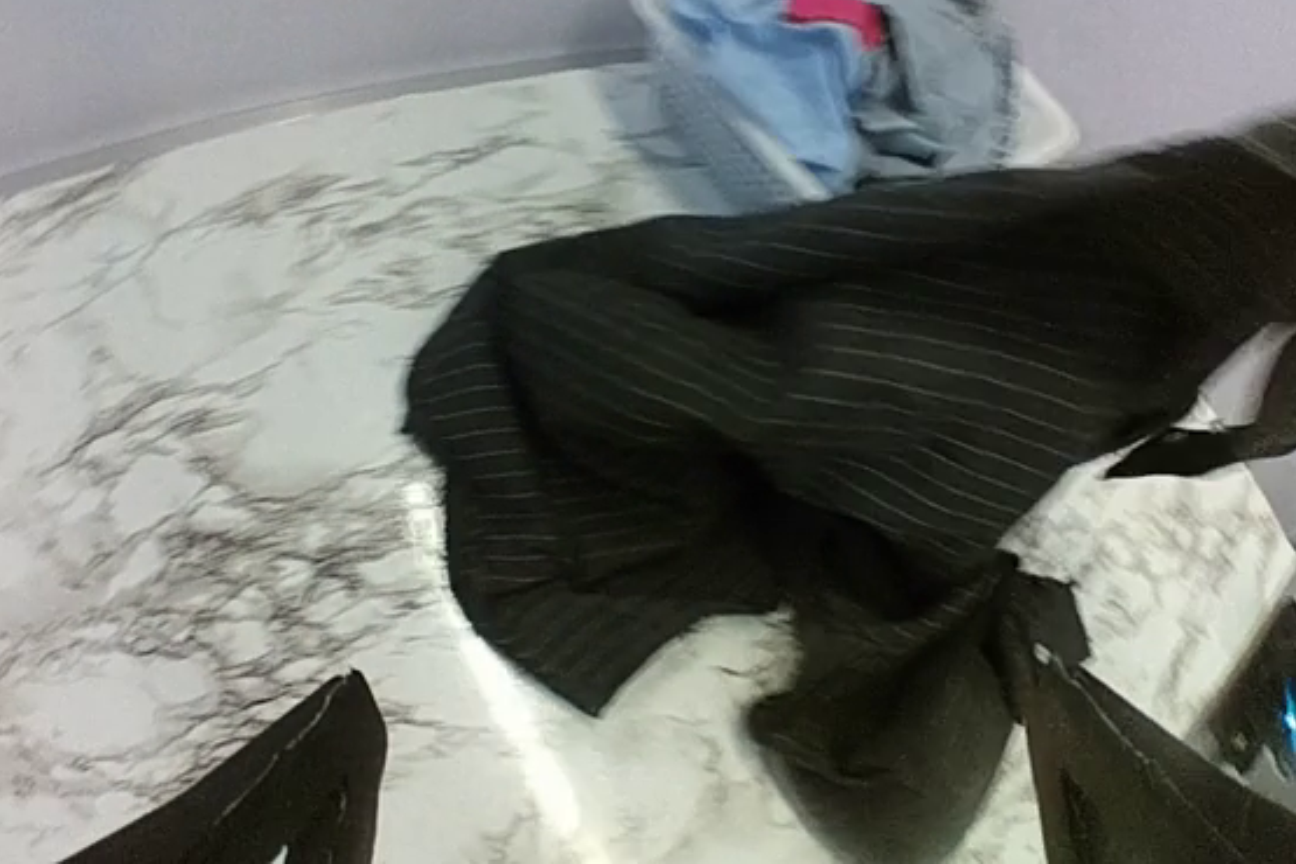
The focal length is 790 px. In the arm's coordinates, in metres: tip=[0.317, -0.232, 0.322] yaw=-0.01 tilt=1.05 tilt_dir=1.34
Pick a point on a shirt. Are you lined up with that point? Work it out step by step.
Shirt: pixel (872, 374)
Spot straight below the gripper: (491, 755)
Error right in the image: about 0.119 m
Error up in the image: about 0.142 m
Image right, in the arm's axes = (cos(yaw), sin(yaw)) = (cos(-0.01), sin(-0.01)) = (1.000, -0.010)
Image up, in the arm's axes = (-sin(yaw), cos(yaw)) = (0.010, 1.000)
Move = error right * image right + error up * image up = 0.119 * (1.000, -0.010) + 0.142 * (0.010, 1.000) = (0.120, 0.141) m
Goal = tip + move = (0.317, -0.232) + (0.120, 0.141) = (0.437, -0.091) m
Distance to move = sqrt(0.120^2 + 0.141^2) = 0.185 m
Lined up (within 0.02 m)? 0.185 >= 0.02, so no
